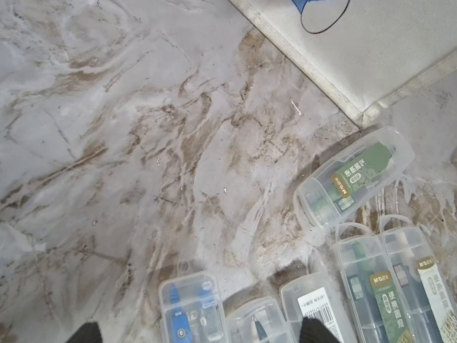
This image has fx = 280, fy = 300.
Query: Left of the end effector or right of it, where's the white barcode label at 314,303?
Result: right
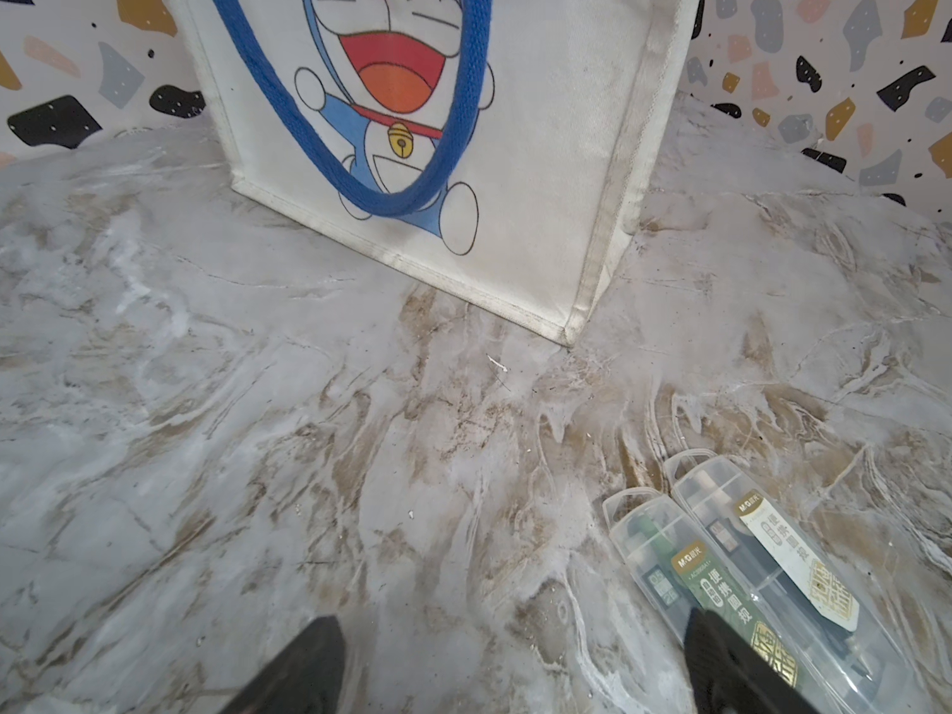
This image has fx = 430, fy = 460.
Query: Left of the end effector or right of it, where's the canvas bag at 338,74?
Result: left
